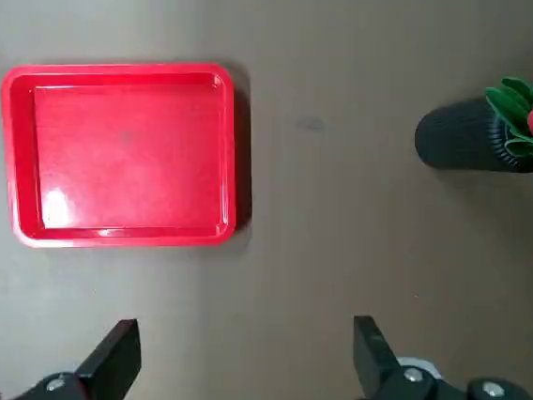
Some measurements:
the tray @ 124,154 broader than 62 centimetres
A. Yes
B. No
B
